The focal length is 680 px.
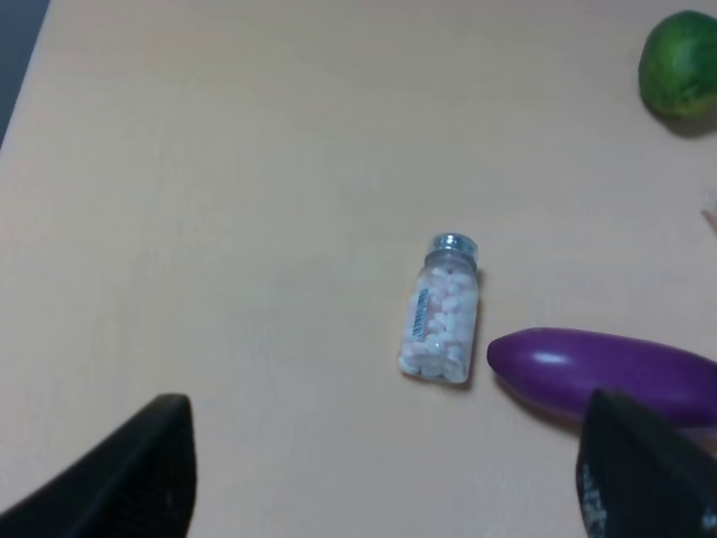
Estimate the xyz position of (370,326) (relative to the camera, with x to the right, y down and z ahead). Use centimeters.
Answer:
(0.3, 3.0, 38.5)

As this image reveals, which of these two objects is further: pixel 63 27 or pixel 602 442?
pixel 63 27

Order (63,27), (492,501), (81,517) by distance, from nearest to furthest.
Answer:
1. (81,517)
2. (492,501)
3. (63,27)

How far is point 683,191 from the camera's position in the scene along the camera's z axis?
450 mm

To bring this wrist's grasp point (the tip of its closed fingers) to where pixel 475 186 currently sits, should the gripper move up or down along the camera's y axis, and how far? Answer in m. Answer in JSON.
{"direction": "up", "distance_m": 0.087}

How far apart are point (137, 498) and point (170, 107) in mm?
412

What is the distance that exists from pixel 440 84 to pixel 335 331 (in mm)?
216

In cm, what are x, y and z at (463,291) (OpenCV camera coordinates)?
(5.4, 1.0, 37.5)

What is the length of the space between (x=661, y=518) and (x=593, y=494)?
2.3cm

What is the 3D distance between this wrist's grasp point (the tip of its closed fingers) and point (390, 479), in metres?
0.22

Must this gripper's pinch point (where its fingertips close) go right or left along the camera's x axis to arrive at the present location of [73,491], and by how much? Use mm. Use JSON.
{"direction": "left", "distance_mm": 41}

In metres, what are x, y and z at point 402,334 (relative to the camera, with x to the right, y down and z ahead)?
(0.021, 0.034, 0.373)

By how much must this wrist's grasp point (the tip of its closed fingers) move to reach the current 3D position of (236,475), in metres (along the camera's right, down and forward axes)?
(-0.065, 0.068, 0.207)

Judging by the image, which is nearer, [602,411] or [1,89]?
[602,411]

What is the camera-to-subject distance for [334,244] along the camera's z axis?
414 mm

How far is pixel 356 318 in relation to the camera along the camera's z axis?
0.39 meters

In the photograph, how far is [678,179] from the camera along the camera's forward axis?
0.46 meters

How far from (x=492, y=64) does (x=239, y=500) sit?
1.175 feet

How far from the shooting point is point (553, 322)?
1.285 ft

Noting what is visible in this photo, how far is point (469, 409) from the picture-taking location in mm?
361

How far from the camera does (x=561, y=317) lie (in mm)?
394

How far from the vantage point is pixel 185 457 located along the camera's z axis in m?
0.11

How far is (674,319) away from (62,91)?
41.9 centimetres

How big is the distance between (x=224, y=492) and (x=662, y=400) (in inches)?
8.34

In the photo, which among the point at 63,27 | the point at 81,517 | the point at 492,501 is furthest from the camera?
the point at 63,27

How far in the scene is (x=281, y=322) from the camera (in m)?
0.38

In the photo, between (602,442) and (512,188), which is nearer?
(602,442)
